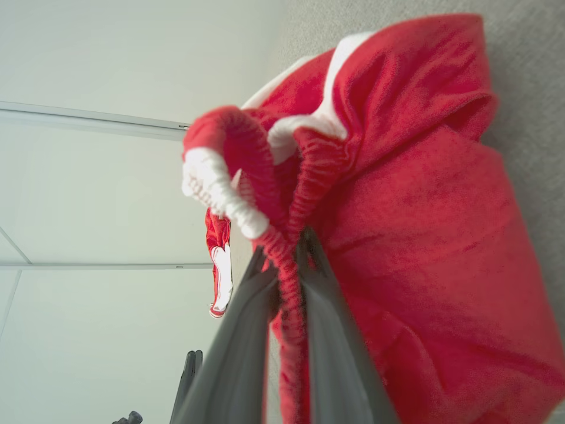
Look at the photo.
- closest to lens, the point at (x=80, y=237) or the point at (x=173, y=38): point at (x=173, y=38)
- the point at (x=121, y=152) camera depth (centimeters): 88.7
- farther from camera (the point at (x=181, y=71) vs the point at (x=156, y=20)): point at (x=181, y=71)
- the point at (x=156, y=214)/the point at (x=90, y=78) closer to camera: point at (x=90, y=78)
